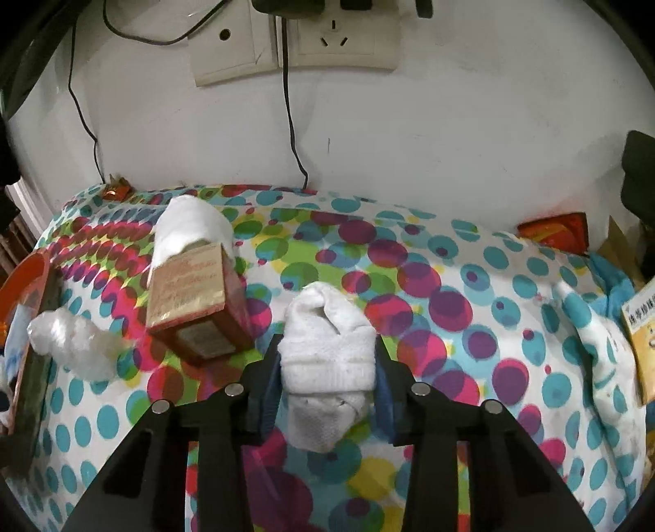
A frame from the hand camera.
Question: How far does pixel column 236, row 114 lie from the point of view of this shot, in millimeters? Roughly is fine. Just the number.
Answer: 176

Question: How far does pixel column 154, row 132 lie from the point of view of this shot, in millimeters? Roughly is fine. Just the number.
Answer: 201

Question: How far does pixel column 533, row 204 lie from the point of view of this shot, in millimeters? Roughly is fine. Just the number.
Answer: 157

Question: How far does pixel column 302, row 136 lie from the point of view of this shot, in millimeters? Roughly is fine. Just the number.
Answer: 183

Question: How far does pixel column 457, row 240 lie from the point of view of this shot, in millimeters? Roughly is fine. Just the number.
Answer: 176

